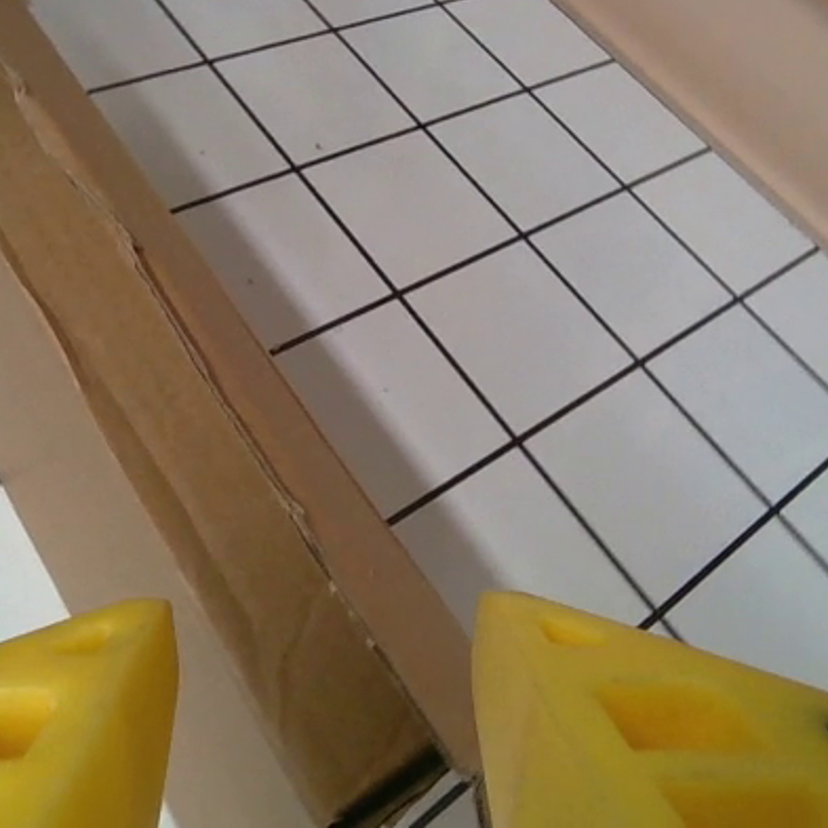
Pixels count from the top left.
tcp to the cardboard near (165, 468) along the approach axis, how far 85 millimeters
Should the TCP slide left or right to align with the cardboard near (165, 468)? left
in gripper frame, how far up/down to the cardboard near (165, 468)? 39 millimeters down
